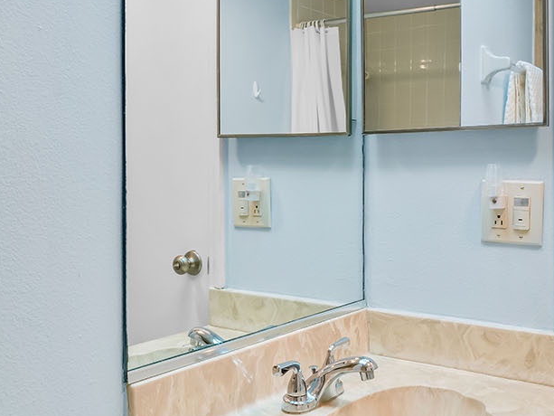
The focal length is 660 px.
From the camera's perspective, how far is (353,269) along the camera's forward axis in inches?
64.5

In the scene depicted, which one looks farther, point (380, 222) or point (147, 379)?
point (380, 222)

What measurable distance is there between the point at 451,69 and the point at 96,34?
79cm

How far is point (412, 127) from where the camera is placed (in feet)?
5.01

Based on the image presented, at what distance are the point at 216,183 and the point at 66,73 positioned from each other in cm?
43

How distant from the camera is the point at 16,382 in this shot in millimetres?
971

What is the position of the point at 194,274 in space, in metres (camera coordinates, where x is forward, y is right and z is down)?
(1.26, -0.15, 0.12)

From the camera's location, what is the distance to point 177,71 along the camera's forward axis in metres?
1.22

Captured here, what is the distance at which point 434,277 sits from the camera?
154 cm

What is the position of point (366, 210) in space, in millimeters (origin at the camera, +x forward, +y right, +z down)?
(1656, 229, 4)

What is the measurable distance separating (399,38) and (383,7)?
0.09m

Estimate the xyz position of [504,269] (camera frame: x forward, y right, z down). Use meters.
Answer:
(1.43, 0.51, 0.14)

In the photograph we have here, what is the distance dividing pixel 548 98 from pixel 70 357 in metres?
1.02

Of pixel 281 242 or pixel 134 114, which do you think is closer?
pixel 134 114

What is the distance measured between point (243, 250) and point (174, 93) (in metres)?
0.37

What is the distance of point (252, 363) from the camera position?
1325 millimetres

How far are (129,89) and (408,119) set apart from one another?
0.70m

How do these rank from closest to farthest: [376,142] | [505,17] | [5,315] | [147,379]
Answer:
[5,315], [147,379], [505,17], [376,142]

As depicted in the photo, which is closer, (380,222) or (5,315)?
(5,315)

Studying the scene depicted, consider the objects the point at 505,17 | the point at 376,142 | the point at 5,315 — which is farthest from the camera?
the point at 376,142

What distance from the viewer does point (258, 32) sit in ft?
4.72

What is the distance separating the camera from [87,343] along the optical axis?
41.7 inches

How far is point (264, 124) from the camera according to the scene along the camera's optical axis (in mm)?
1467
